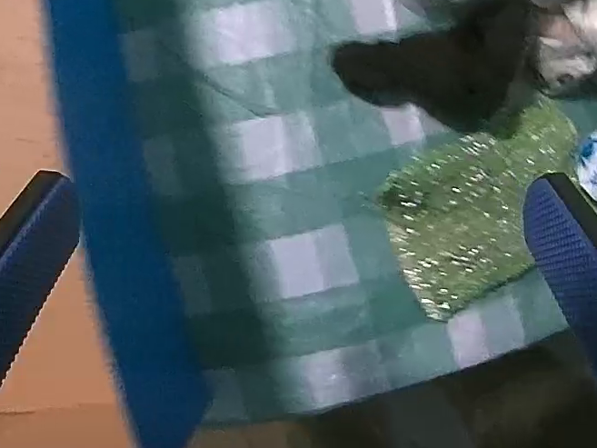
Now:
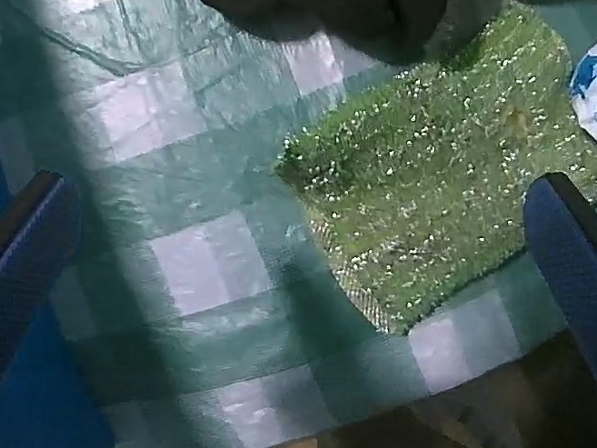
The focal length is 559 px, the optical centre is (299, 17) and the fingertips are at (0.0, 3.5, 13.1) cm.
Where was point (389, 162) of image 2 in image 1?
[453, 196]
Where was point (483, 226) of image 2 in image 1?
[510, 246]
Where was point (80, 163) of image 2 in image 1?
[218, 178]
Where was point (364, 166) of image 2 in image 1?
[437, 198]
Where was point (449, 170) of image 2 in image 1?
[491, 205]
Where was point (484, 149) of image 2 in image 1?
[515, 193]
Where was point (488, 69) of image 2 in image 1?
[523, 140]
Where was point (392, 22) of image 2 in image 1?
[468, 103]
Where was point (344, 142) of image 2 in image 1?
[428, 179]
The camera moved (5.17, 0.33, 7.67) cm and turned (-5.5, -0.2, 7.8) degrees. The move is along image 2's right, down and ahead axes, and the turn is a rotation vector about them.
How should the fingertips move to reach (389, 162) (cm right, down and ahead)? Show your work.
Same point in image 1: (453, 196)
Lens distortion: too large to triangulate
Depth ≈ 17.0 cm
Right of the camera = (x - centre x) × depth / focal length = (389 - 299) × 17.0 / 559 = 2.7 cm
Down from the camera = (y - centre y) × depth / focal length = (162 - 17) × 17.0 / 559 = 4.4 cm
From the fingertips = (right, down, depth) - fingertips = (2.7, 4.4, 17.0) - (0.0, 3.5, 13.1) = (2.7, 0.9, 3.9) cm
If I closed now, would that point be between the fingertips? no
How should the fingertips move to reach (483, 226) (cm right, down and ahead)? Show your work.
Same point in image 1: (510, 246)
Lens distortion: too large to triangulate
Depth ≈ 16.4 cm
Right of the camera ≈ 5.9 cm
Down from the camera ≈ 6.7 cm
From the fingertips = (right, down, depth) - fingertips = (5.9, 6.7, 16.4) - (0.0, 3.5, 13.1) = (5.9, 3.2, 3.3) cm
If I closed now, would that point be between the fingertips? no
